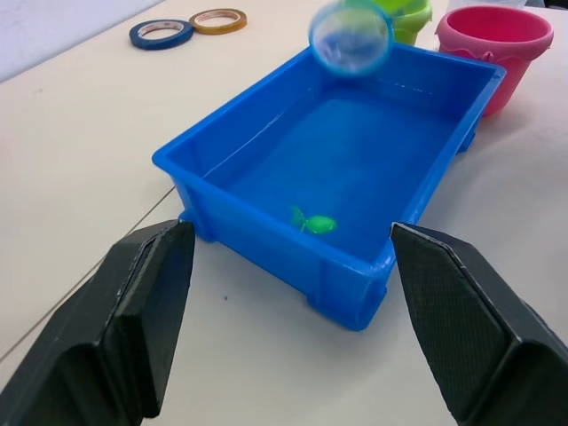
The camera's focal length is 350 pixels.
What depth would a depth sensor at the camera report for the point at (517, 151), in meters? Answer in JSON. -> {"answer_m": 0.341}
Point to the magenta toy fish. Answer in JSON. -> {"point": null}
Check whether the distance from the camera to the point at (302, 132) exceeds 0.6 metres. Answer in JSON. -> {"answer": false}
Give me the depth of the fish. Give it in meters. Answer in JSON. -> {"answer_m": 0.264}
